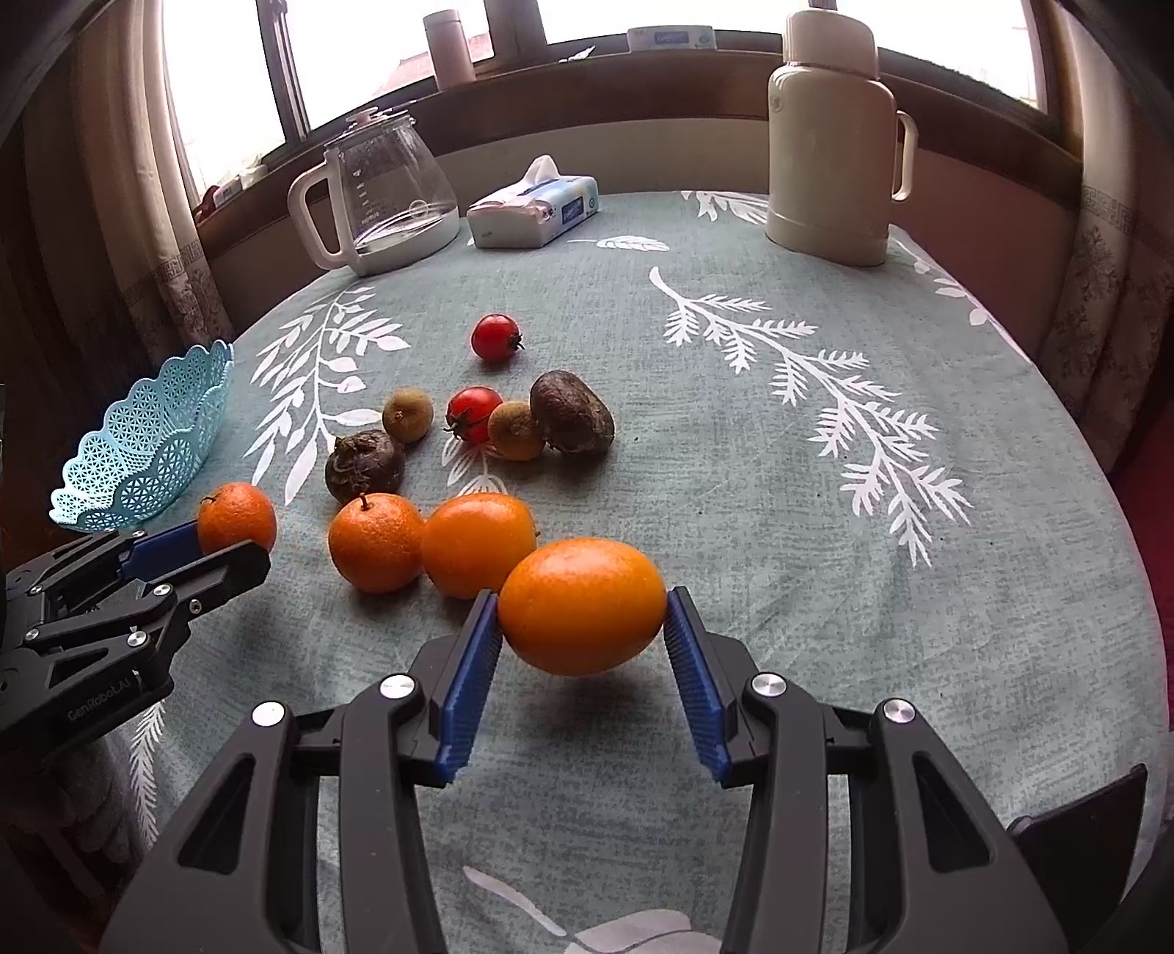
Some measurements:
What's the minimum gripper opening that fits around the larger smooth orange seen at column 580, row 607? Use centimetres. 4.2cm.
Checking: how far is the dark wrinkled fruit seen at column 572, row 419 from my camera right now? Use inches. 6.9in.
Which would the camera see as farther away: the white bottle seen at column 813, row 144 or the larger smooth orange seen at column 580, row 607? The white bottle.
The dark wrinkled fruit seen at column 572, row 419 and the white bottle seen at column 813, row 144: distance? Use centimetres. 33.1cm.
